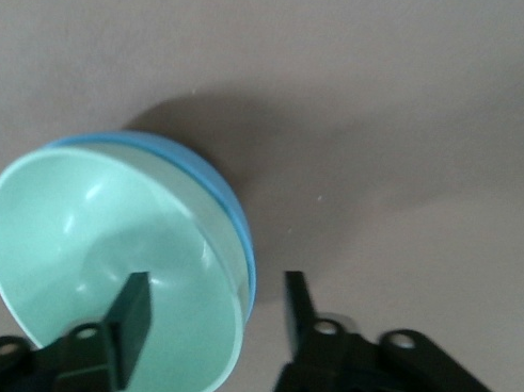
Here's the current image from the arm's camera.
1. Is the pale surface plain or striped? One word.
Plain
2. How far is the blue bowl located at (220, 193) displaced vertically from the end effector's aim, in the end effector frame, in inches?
1.4 inches up
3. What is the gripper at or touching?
One black finger is over the inside of a mint-green bowl, while the other is outside it.
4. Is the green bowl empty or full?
The green bowl looks empty, apart from the gripper finger in front of it.
